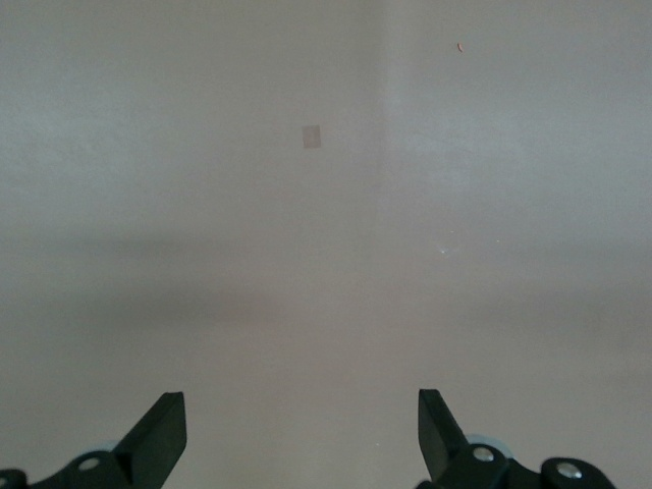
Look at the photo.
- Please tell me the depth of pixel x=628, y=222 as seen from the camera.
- 580 mm
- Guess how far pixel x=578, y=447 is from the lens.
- 637 mm
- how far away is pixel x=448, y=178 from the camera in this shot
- 555 mm
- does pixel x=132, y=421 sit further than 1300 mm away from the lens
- no
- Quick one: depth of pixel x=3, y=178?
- 522 mm
